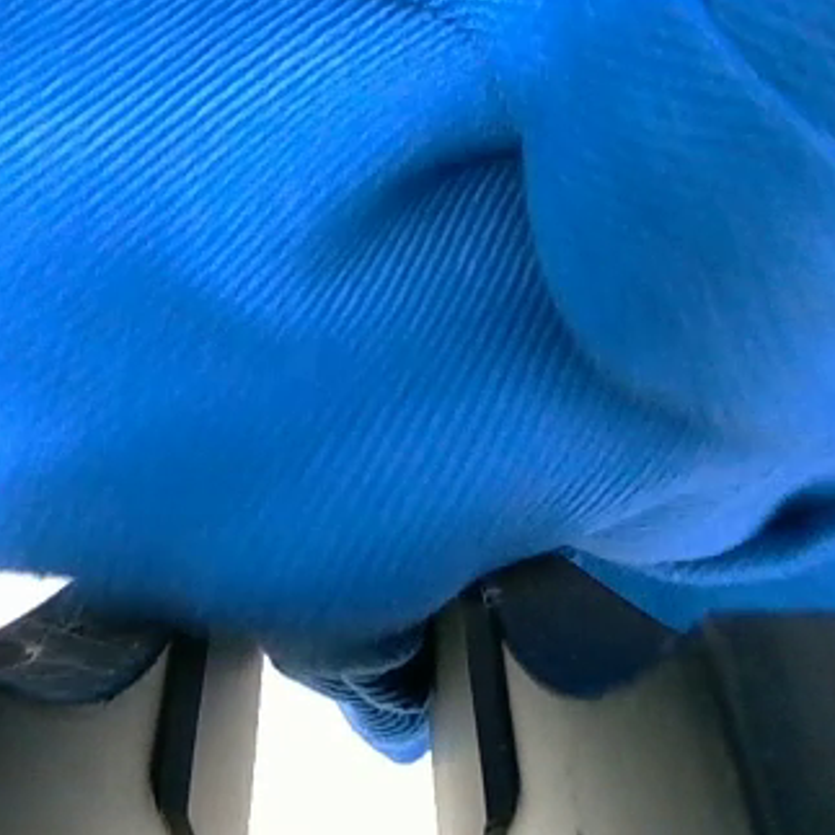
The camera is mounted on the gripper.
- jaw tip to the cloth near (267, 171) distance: 0.06 metres
